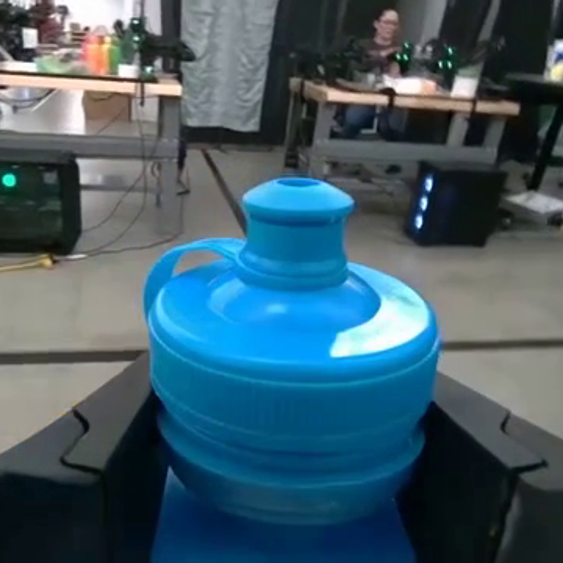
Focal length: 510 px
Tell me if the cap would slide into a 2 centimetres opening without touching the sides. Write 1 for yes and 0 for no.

0

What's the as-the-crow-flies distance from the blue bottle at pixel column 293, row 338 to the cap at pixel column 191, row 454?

2.3 centimetres

